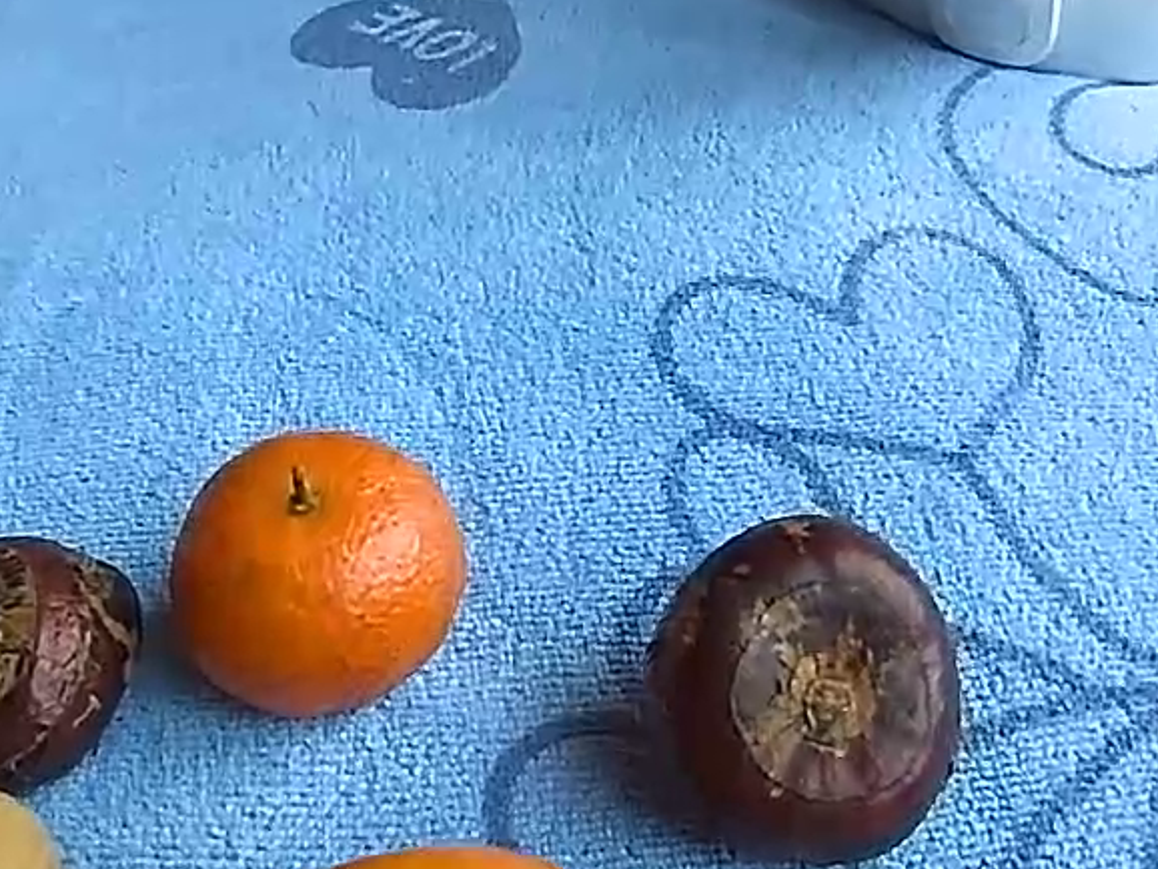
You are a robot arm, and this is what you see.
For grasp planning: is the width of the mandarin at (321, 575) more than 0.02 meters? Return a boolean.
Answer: True
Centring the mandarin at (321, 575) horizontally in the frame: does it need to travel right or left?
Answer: Right
